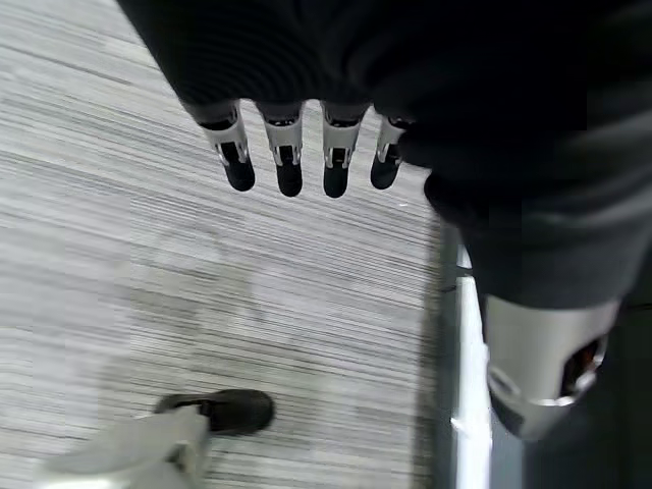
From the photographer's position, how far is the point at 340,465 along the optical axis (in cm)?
57.3

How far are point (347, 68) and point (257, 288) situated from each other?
1.882 ft

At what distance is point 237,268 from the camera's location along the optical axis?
2.002ft

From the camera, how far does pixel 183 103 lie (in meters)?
0.092

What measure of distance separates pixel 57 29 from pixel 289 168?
0.835m

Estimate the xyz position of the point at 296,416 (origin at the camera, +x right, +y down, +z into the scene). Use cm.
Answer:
(-6.6, 27.5, 57.4)

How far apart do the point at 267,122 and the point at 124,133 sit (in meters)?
0.638

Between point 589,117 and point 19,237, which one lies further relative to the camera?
point 19,237

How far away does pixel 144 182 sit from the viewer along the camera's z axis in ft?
1.990

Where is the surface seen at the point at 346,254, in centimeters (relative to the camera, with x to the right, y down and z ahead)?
(2.9, -2.0, 68.2)

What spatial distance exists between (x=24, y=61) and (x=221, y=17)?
0.876 m

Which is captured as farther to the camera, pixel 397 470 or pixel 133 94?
pixel 133 94

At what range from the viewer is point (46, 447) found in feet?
1.544

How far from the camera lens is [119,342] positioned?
0.529 meters

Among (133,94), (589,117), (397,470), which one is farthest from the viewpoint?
(133,94)

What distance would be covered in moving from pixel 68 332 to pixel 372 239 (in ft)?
1.879

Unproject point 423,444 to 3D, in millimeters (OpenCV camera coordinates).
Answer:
(174, 352, 620)

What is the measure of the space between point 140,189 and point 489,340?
2.237ft

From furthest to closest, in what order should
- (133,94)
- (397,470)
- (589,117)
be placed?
(133,94)
(397,470)
(589,117)

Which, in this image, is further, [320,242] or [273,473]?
[320,242]

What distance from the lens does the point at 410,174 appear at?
789 millimetres

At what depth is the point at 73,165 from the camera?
1.907ft

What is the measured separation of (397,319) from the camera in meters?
0.674
